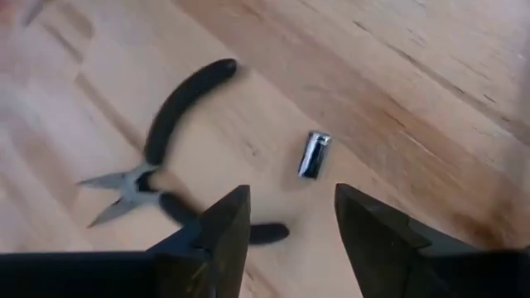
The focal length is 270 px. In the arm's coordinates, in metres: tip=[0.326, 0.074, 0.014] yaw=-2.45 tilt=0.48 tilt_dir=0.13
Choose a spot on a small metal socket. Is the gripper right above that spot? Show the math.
Small metal socket: pixel (319, 139)
Spot straight below the gripper: (310, 183)
Error right in the image ~ 0.005 m
Error up in the image ~ 0.022 m
Image right, in the arm's axes = (cos(yaw), sin(yaw)) = (cos(-2.45), sin(-2.45)) = (-0.770, -0.638)
Image up, in the arm's axes = (-sin(yaw), cos(yaw)) = (0.638, -0.770)
Move = error right * image right + error up * image up = 0.005 * (-0.770, -0.638) + 0.022 * (0.638, -0.770) = (0.010, -0.020) m
Goal = tip + move = (0.326, 0.074) + (0.010, -0.020) = (0.336, 0.054) m
Length of the move = sqrt(0.010**2 + (-0.020)**2) = 0.022 m
Lined up (within 0.02 m)? 0.022 >= 0.02, so no
